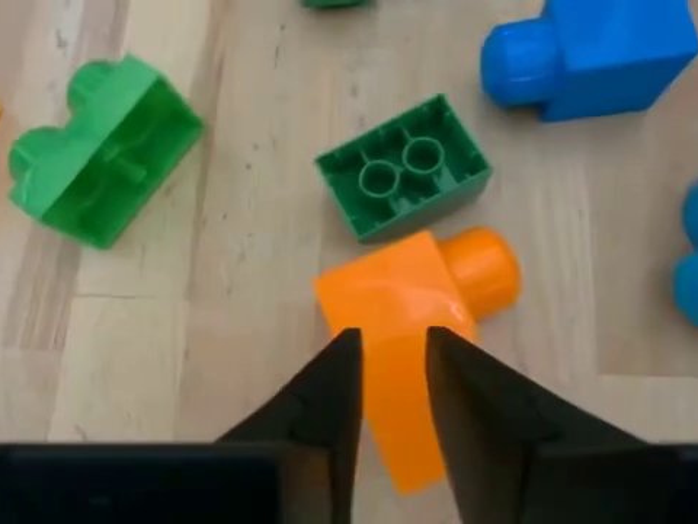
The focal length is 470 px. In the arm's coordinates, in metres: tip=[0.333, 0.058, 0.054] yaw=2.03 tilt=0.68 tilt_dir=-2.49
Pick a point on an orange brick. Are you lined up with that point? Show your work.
Orange brick: at (406, 297)
Where the gripper would land if it went straight down: (397, 354)
Gap right in the picture ≈ 0.004 m
Gap up in the picture ≈ 0.016 m
Picture right, in the arm's axes = (cos(yaw), sin(yaw)) = (cos(2.03), sin(2.03)) = (-0.443, 0.896)
Picture up, in the arm's axes = (-sin(yaw), cos(yaw)) = (-0.896, -0.443)
Move = gap right · picture right + gap up · picture up = 0.004 · (-0.443, 0.896) + 0.016 · (-0.896, -0.443) = (-0.016, -0.004) m
Goal = tip + move = (0.333, 0.058) + (-0.016, -0.004) = (0.317, 0.054) m
Distance to move = √((-0.016)² + (-0.004)²) = 0.016 m
Lined up (within 0.02 m)? 0.016 < 0.02, so yes
